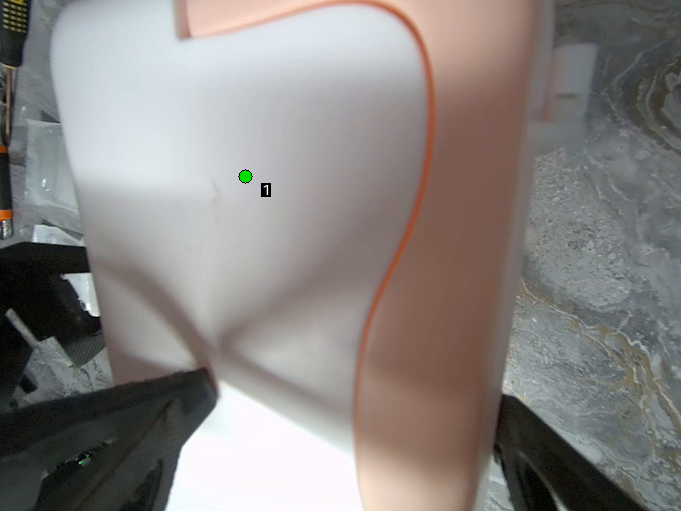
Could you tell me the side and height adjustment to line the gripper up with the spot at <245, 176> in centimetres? left by 2.4, up by 6.5
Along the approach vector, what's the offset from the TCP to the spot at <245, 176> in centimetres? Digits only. 1.2
